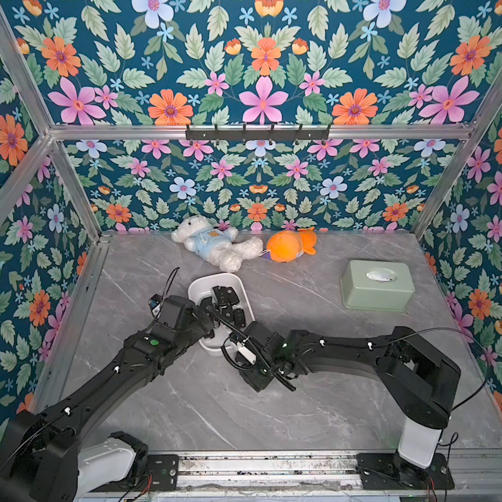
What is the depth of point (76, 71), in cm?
83.3
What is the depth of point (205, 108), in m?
0.914
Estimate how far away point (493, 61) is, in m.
0.825
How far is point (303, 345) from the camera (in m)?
0.641
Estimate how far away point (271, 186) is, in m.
1.123
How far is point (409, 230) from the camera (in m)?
1.259
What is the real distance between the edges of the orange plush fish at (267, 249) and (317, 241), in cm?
18.3
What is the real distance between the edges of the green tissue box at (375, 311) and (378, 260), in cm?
15.4
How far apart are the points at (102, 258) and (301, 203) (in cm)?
72.4
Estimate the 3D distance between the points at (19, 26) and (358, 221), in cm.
111.3
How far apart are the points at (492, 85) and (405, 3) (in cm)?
33.4
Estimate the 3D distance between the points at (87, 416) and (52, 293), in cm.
67.2
